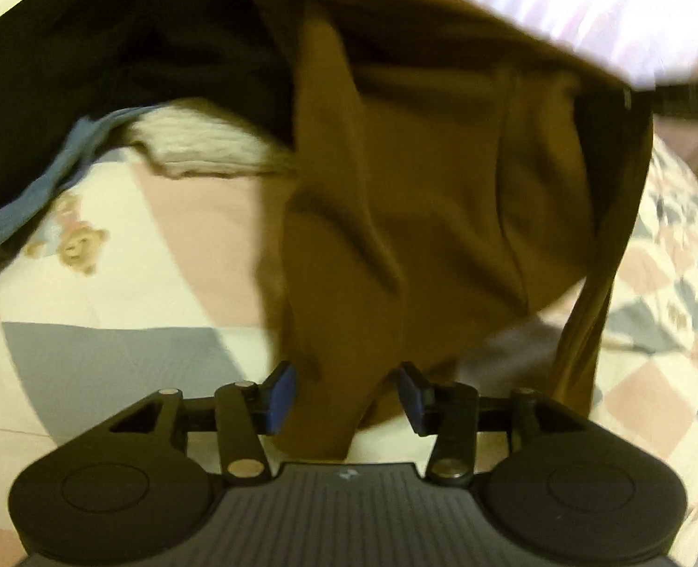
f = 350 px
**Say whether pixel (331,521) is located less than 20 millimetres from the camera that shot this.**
No.

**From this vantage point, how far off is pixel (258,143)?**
Approximately 232 millimetres.

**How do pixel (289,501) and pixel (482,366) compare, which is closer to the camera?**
Pixel (289,501).

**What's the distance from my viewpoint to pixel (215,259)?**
Approximately 194 millimetres.

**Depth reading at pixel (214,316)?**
Approximately 178 millimetres.

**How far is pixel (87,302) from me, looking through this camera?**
Approximately 154 millimetres.

